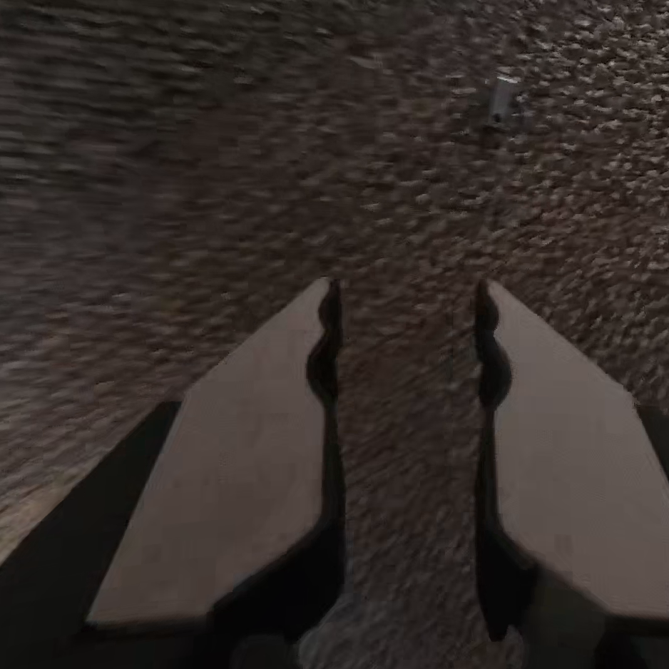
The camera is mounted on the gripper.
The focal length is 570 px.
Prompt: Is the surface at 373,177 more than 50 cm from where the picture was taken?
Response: No

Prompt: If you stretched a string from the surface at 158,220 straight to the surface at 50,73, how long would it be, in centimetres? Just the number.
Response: 7.9

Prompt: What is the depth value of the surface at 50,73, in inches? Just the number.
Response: 10.9

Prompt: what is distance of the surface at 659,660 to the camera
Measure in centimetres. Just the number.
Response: 5.5

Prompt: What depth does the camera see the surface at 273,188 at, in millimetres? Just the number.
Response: 271

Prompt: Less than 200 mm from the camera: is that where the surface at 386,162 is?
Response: No

